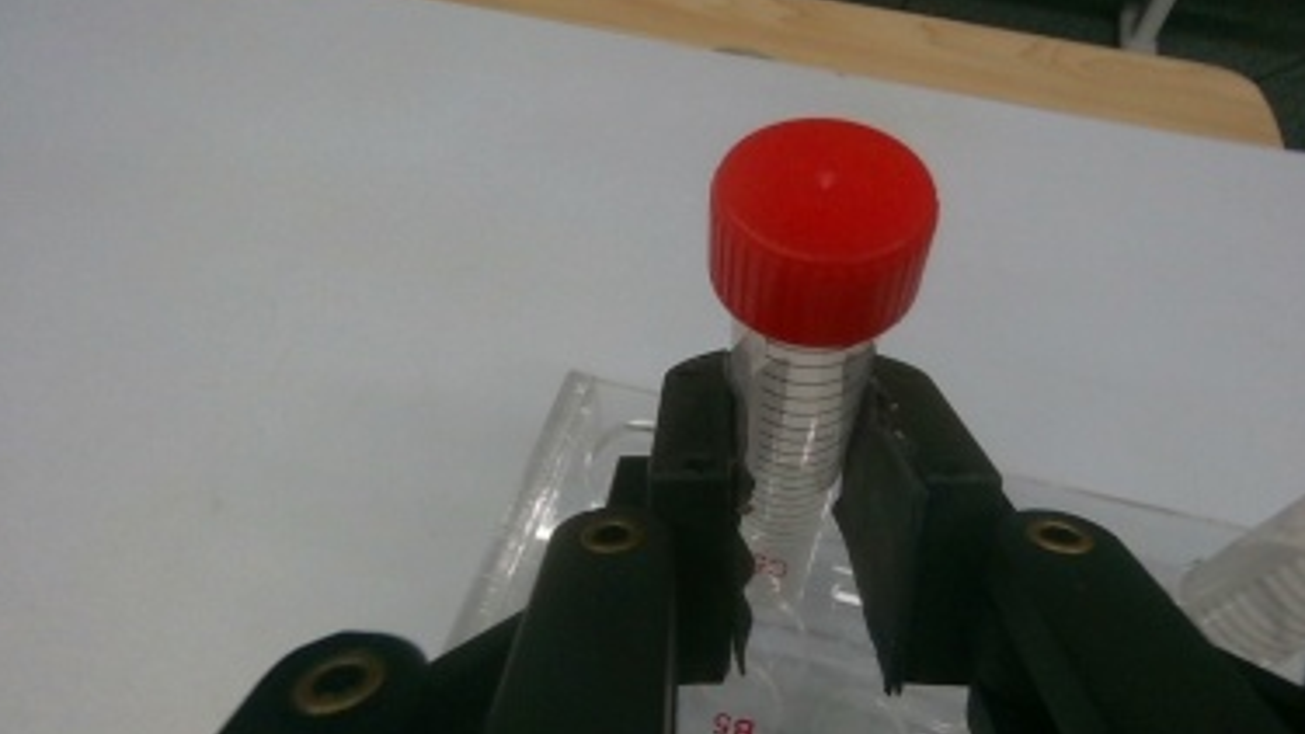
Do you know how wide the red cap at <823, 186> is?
around 16 mm
